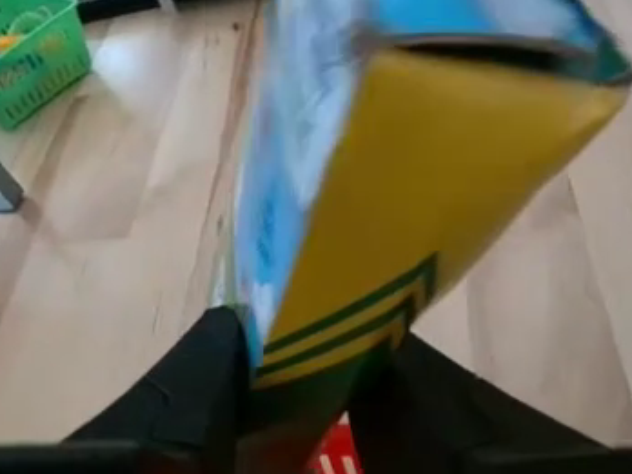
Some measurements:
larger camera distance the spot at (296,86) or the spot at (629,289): the spot at (629,289)
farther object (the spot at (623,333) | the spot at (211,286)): the spot at (211,286)
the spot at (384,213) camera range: 60mm
